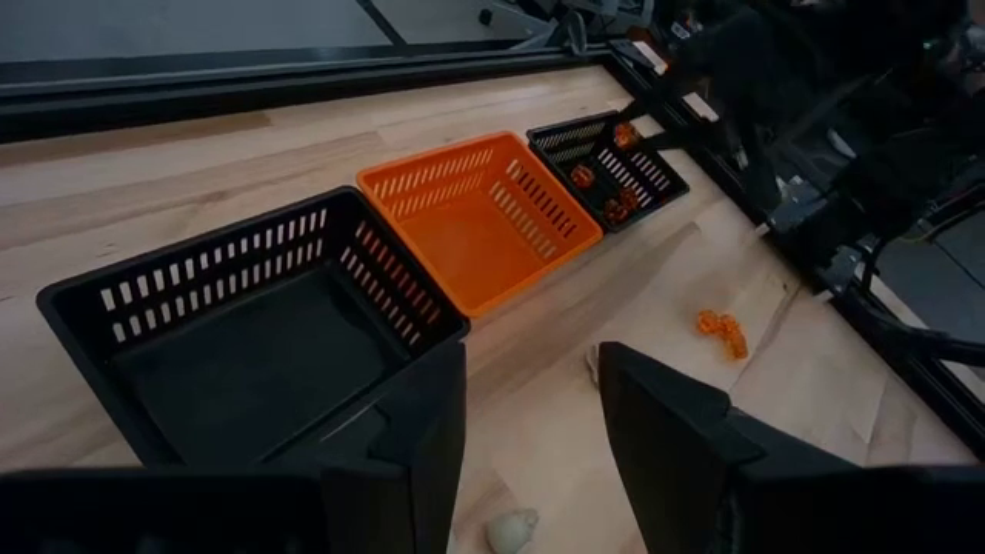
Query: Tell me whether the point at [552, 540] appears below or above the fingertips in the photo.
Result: Below
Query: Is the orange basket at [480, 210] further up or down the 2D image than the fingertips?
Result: Up
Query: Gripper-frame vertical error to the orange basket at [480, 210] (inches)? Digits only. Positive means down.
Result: 1.2
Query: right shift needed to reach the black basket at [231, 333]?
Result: No
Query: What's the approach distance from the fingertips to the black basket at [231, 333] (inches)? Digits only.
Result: 5.8
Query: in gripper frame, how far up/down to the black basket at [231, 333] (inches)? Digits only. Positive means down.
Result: 2.5
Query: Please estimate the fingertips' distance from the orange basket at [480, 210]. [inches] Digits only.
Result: 12.4
